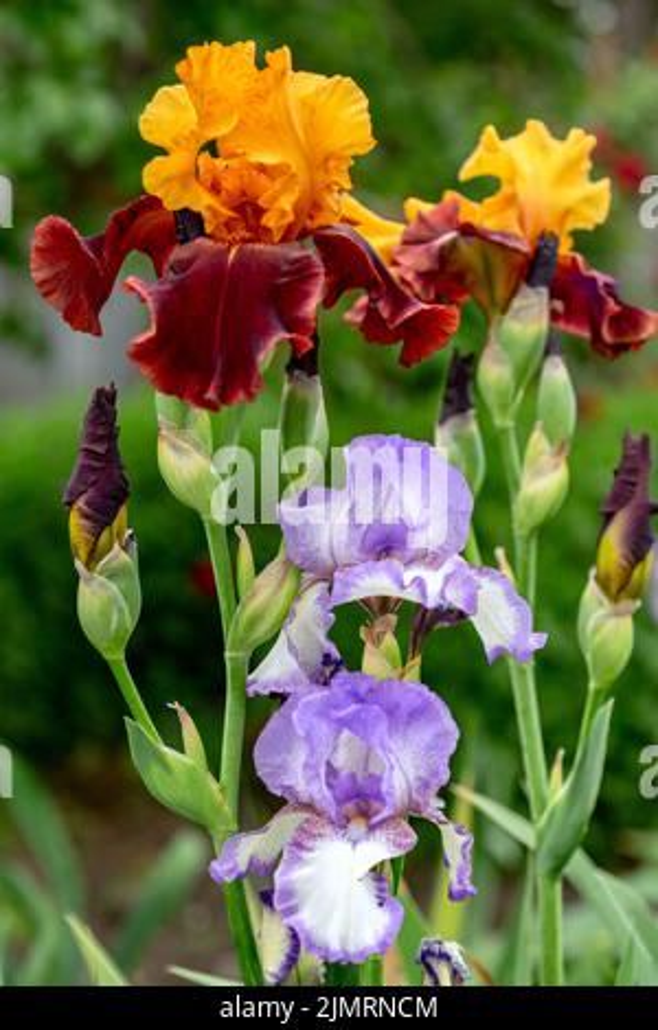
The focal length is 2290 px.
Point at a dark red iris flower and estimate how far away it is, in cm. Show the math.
Location: (224, 299)
Opposite edges: (36, 277), (457, 321)
Size in pixels = √((457 − 36)² + (321 − 277)²) = 423 px
True size ≈ 14.4 cm
Depth = focal length × true size ÷ size in pixels = 2290 × 14.4 ÷ 423 = 78.0 cm
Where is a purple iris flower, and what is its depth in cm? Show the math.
Location: (349, 809)
Opposite edges: (312, 952), (384, 680)
Size in pixels = √((384 − 312)² + (952 − 680)²) = 281 px
True size ≈ 9.0 cm
Depth = focal length × true size ÷ size in pixels = 2290 × 9.0 ÷ 281 = 73.3 cm
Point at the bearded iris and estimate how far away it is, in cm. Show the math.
Location: (237, 231)
Opposite edges: (141, 367), (343, 77)
Size in pixels = √((343 − 141)² + (367 − 77)²) = 353 px
True size ≈ 12.2 cm
Depth = focal length × true size ÷ size in pixels = 2290 × 12.2 ÷ 353 = 79.1 cm
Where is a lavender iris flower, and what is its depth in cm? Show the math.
Location: (389, 559)
Opposite edges: (251, 676), (468, 533)
Size in pixels = √((468 − 251)² + (676 − 533)²) = 260 px
True size ≈ 8.6 cm
Depth = focal length × true size ÷ size in pixels = 2290 × 8.6 ÷ 260 = 75.7 cm
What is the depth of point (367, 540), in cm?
75.8
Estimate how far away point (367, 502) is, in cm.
76.1
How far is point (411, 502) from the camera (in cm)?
76.1
